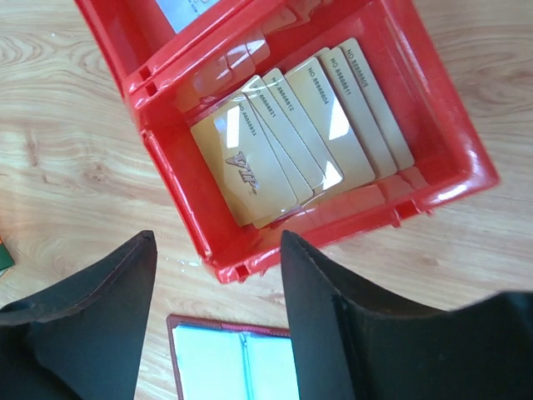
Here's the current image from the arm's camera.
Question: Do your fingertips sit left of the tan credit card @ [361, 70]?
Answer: Yes

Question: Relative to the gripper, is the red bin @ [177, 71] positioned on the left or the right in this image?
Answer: Left

